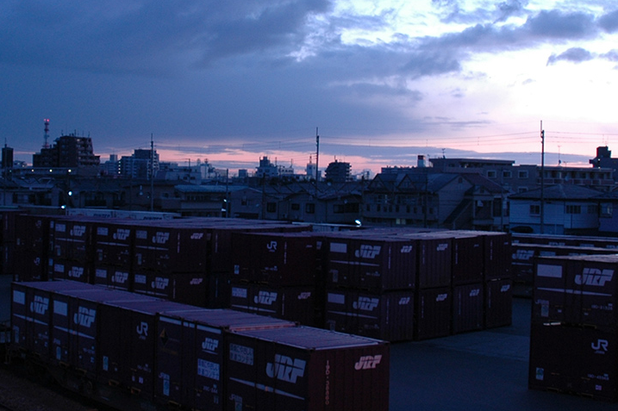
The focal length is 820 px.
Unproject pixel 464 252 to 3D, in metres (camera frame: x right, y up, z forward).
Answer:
(6.21, -1.91, 33.34)

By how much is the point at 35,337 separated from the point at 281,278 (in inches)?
384

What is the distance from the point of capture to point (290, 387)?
1511cm

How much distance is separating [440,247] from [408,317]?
3.05 meters

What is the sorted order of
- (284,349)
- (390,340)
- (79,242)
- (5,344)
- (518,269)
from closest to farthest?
1. (284,349)
2. (5,344)
3. (390,340)
4. (79,242)
5. (518,269)

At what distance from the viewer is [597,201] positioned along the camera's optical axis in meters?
74.5

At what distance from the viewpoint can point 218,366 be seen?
1668cm

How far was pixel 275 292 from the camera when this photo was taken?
29.9m

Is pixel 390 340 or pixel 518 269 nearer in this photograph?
pixel 390 340

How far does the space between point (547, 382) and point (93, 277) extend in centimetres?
2111

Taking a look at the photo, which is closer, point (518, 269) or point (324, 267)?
point (324, 267)

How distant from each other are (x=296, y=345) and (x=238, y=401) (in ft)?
6.44

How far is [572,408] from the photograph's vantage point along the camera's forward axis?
881 inches

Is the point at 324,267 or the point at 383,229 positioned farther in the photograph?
the point at 383,229

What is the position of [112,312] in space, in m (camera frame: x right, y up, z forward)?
(-4.83, -2.62, 19.83)

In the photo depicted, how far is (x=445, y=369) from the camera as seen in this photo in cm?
2682

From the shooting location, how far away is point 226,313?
19699 millimetres

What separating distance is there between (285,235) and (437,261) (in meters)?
6.05

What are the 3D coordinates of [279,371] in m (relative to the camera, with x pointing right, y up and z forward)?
(-0.57, -3.11, 15.35)

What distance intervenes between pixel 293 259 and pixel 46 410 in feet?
38.1

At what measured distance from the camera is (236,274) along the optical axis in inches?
1228

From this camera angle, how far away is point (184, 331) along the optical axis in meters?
17.7

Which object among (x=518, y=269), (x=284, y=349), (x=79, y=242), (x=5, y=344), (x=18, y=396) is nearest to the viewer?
(x=284, y=349)
